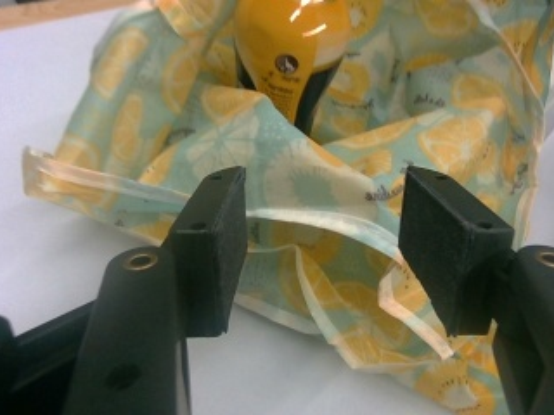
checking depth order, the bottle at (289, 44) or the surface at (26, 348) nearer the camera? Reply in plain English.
The surface at (26, 348) is closest.
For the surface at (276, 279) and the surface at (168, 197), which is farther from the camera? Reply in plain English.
The surface at (276, 279) is more distant.
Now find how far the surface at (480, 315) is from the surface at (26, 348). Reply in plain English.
Straight line: 8.9 centimeters.
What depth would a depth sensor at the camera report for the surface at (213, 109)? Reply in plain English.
The camera is 19.3 centimeters from the surface at (213, 109).
